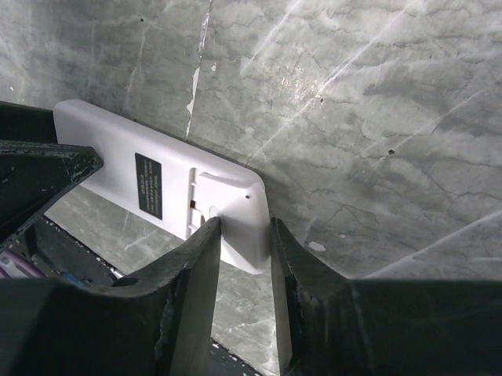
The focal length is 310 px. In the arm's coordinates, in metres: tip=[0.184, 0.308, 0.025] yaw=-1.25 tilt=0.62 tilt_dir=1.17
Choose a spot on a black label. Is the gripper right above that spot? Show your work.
Black label: at (149, 170)
Where the gripper would land: (245, 224)
Offset right in the image ≈ -0.052 m
Offset up in the image ≈ 0.021 m
Image right, in the arm's axes = (cos(yaw), sin(yaw)) = (cos(-1.25), sin(-1.25)) = (0.315, -0.949)
Image up, in the arm's axes = (-sin(yaw), cos(yaw)) = (0.949, 0.315)
Move = offset right × image right + offset up × image up = -0.052 × (0.315, -0.949) + 0.021 × (0.949, 0.315) = (0.004, 0.056) m
Goal = tip + move = (0.184, 0.308) + (0.004, 0.056) = (0.188, 0.364) m
Distance to move = √(0.004² + 0.056²) = 0.056 m
Lined up (within 0.02 m)? 0.056 ≥ 0.02, so no
